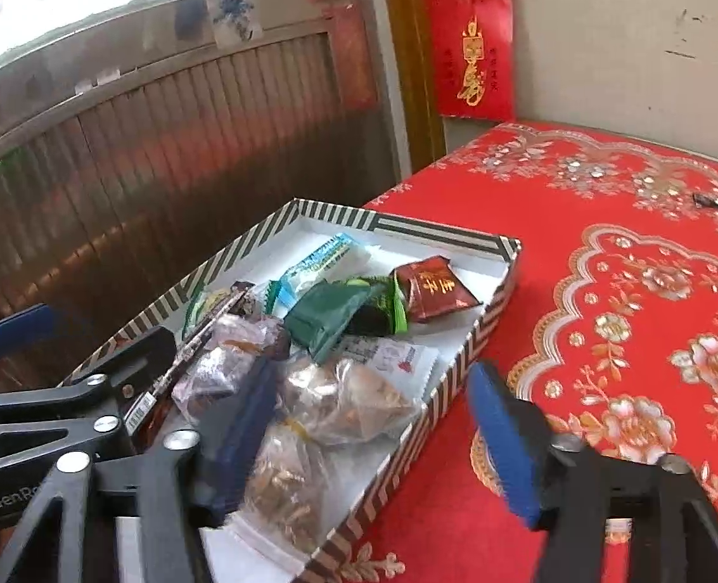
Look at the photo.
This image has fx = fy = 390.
- What's the distance to the red-clothed bench @ 694,301 from the camera position?
1: 4.1 inches
2: 8.6 inches
3: 2.9 inches
4: 6.0 inches
- 2
- depth of the point at 329,101
1: 37.9 inches
2: 22.9 inches
3: 13.9 inches
- 2
- Quick sanity check: the point at 500,18 more than 30 inches out from the camera?
1: Yes
2: No
- 2
- what is distance of the point at 516,282 to the camera
1: 17.5 inches
2: 11.0 inches
3: 28.0 inches
- 2
- Distance from camera to the point at 622,365: does it exceed 20 inches?
1: No
2: Yes
- 1
- Is the point at 156,355 or the point at 613,87 the nearer one?
1: the point at 613,87
2: the point at 156,355
- 2
- Let me know the depth of the point at 500,179.
1: 2.2 inches
2: 16.5 inches
3: 4.3 inches
4: 8.4 inches
- 2
